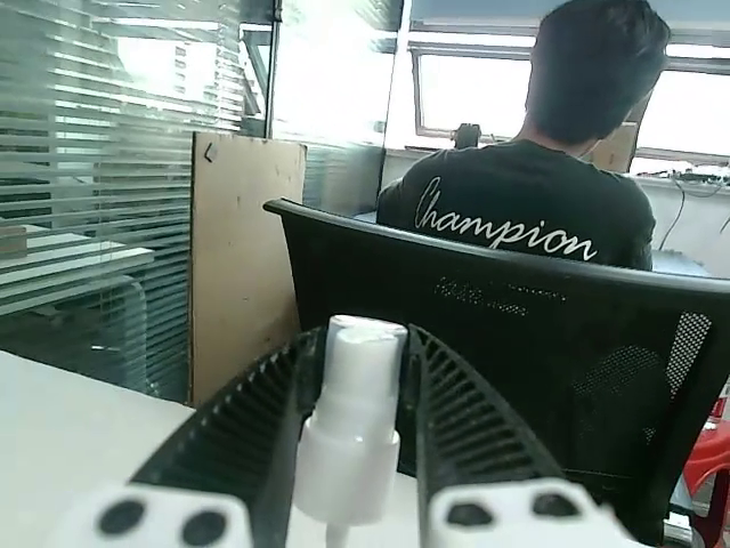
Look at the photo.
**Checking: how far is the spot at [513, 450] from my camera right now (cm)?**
9.0 centimetres

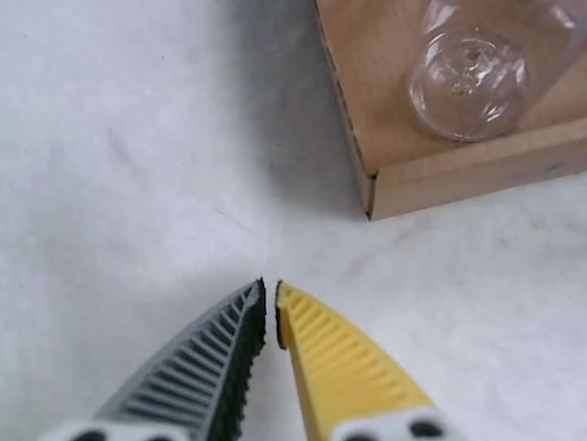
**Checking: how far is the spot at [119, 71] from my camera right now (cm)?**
20.1 centimetres

